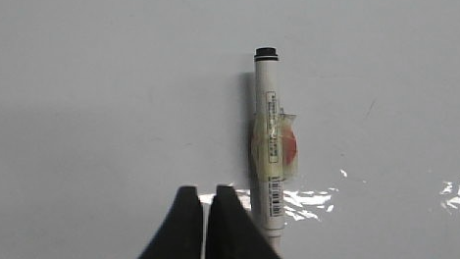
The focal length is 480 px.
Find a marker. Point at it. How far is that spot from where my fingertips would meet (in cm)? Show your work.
Where the fingertips would meet: pixel (205, 220), depth ≈ 11.6 cm
Marker: pixel (268, 137), depth ≈ 30.3 cm
Ahead = object depth − fingertip depth = 30.3 − 11.6 = 18.7 cm
Right of the fingertips ≈ 3.9 cm
Down from the fingertips ≈ 0.1 cm
Distance = √(ahead² + right² + down²) = √(18.7² + 3.9² + 0.1²) = 19.1 cm
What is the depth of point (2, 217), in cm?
30.1
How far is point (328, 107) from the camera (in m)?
0.34
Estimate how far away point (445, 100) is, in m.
0.35
